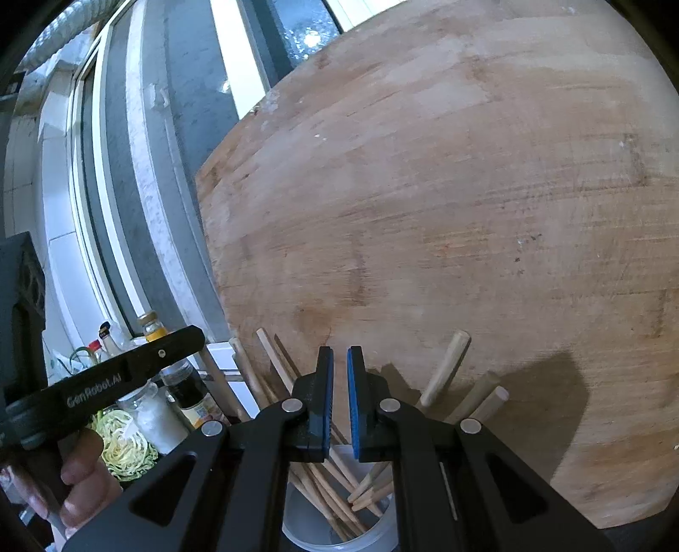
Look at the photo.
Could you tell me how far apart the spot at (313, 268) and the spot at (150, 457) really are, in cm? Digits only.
47
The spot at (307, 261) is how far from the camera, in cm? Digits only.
17
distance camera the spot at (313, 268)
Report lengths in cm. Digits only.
17
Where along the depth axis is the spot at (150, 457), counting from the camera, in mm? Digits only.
294
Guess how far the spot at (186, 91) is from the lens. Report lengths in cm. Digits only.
26
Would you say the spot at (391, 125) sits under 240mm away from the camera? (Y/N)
Y
